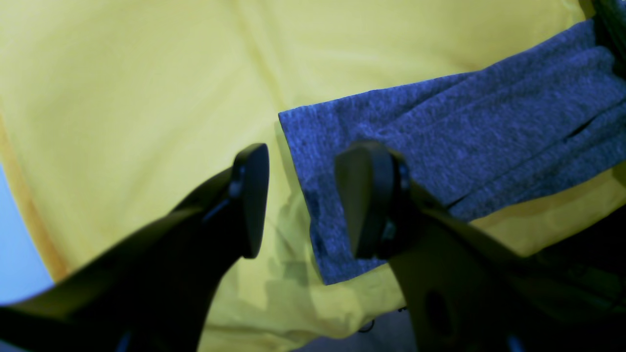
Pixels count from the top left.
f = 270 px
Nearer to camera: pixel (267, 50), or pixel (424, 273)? pixel (424, 273)
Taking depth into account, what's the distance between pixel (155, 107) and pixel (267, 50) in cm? about 9.7 cm
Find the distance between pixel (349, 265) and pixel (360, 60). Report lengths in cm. about 16.4 cm
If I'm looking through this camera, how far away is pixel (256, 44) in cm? about 20.6 cm
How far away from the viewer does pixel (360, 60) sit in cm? about 21.4 cm
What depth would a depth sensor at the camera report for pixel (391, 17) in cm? about 21.3 cm
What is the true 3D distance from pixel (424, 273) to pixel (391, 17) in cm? about 21.0 cm
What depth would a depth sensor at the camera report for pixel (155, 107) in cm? about 20.3 cm
